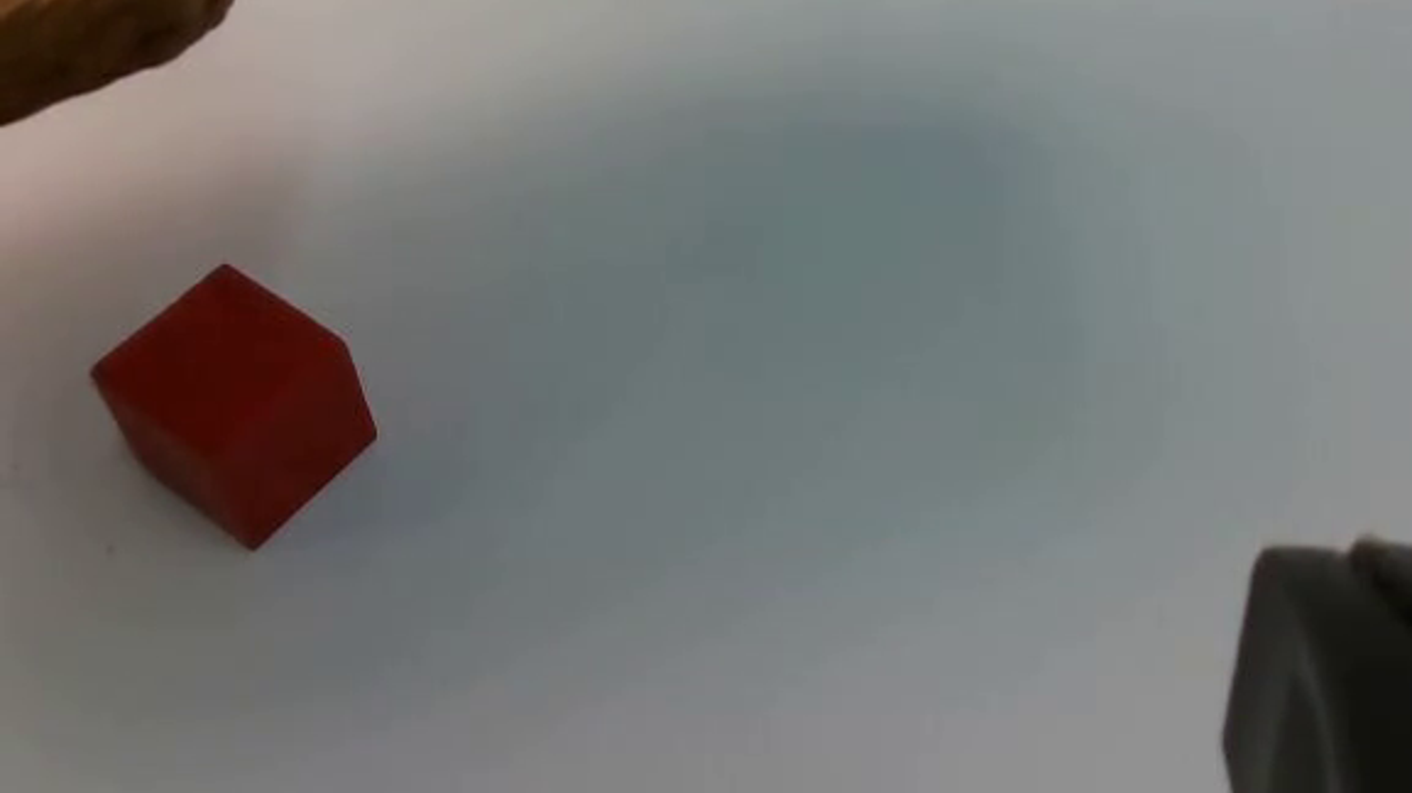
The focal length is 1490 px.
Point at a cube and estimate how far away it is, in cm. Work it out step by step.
Location: (236, 402)
Edge pixels: (160, 314), (321, 488)
Apparent size = √((321 - 160)² + (488 - 314)²) = 237 px
Real size ≈ 6.7 cm
Distance from the camera = focal length × real size / apparent size = 1490 × 6.7 / 237 = 42.1 cm
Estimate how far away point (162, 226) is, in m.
0.511
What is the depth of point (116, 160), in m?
0.532
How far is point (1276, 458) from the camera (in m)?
0.454
